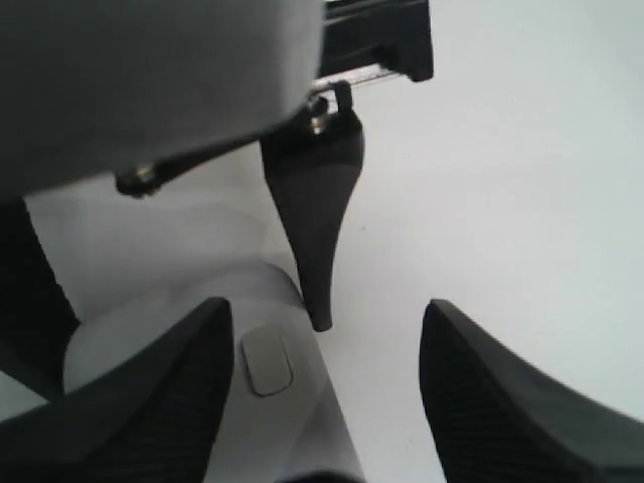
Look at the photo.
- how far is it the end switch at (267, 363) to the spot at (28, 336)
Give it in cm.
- about 6.5 cm
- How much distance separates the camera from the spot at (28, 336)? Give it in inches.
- about 5.4 in
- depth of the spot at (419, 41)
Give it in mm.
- about 122 mm
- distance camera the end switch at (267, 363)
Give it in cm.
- about 14.5 cm
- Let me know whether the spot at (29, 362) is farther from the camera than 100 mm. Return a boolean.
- true
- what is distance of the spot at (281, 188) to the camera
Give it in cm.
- about 11.4 cm
